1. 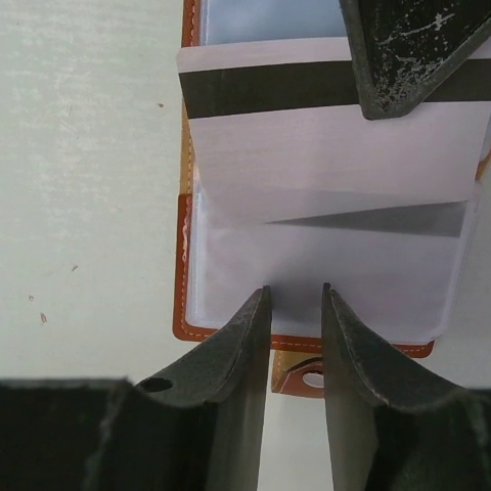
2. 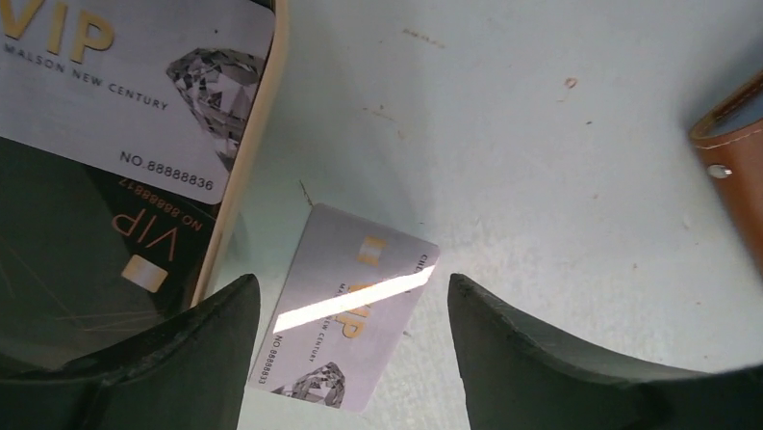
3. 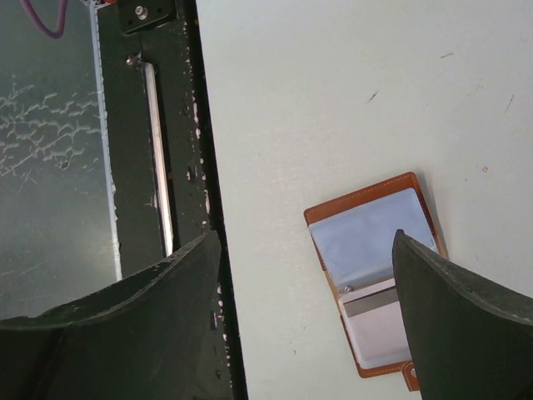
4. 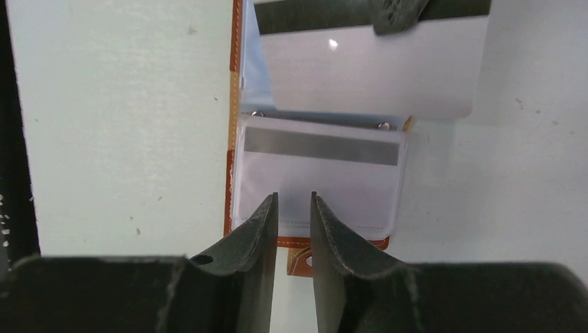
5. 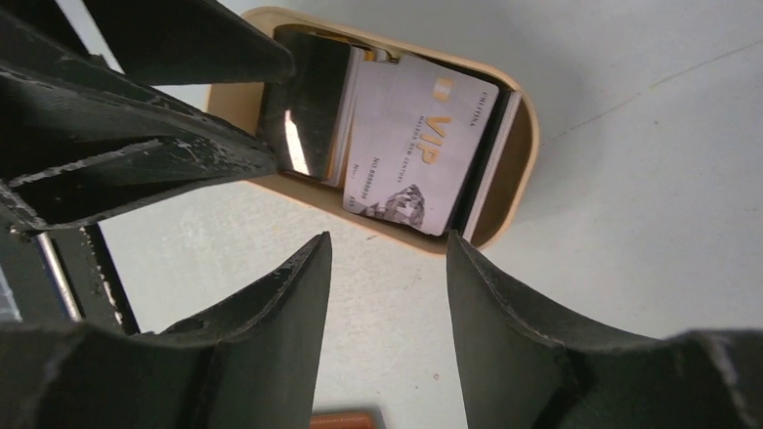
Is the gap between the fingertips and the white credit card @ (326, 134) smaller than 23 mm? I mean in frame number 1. No.
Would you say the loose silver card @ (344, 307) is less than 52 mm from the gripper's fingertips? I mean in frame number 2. Yes.
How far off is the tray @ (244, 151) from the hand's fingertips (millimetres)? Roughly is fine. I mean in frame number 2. Straight-line range from the fingertips to the tray @ (244, 151): 61 mm.
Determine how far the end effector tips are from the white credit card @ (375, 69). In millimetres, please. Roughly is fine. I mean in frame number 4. Straight-line range from the fingertips to the white credit card @ (375, 69): 72 mm.
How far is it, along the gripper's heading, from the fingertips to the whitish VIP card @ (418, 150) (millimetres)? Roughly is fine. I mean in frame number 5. Counting only the direction the gripper points, the whitish VIP card @ (418, 150) is ahead of the jaw tips by 80 mm.
